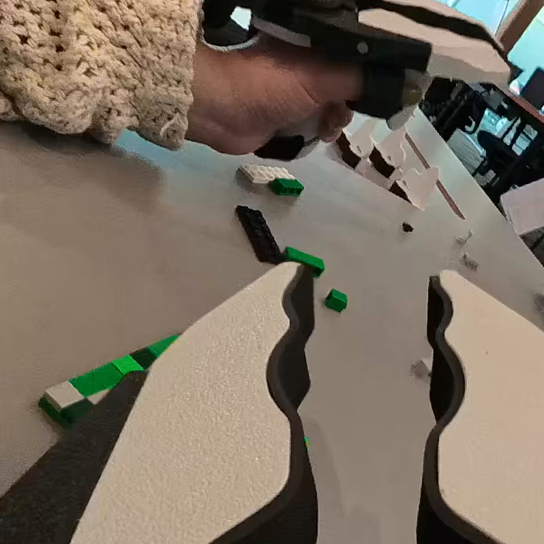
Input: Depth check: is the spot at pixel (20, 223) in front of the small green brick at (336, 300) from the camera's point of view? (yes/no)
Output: Yes.
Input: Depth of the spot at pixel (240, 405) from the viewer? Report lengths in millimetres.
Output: 87
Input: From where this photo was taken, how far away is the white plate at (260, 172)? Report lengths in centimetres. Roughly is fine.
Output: 39
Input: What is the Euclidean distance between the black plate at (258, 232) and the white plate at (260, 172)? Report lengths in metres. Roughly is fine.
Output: 0.09
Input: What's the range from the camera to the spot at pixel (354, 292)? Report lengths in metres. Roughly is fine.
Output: 0.33
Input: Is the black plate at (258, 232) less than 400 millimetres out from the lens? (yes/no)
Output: Yes.
